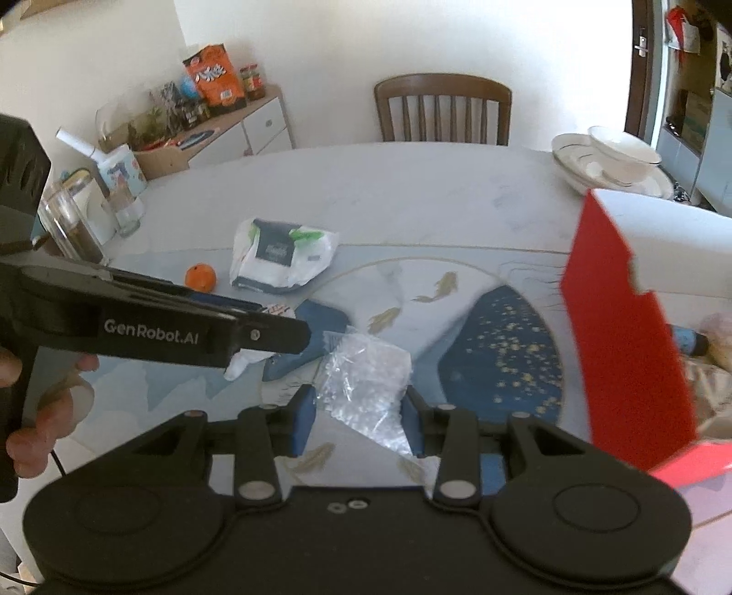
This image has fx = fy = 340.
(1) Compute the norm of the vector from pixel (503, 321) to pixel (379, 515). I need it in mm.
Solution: 253 mm
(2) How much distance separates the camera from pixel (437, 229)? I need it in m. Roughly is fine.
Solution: 0.37 m
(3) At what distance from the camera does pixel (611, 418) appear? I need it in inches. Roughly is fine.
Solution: 7 in
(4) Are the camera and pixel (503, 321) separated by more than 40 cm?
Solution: no
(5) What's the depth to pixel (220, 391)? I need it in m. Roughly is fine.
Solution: 0.27 m
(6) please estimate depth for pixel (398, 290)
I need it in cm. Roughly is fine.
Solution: 31 cm
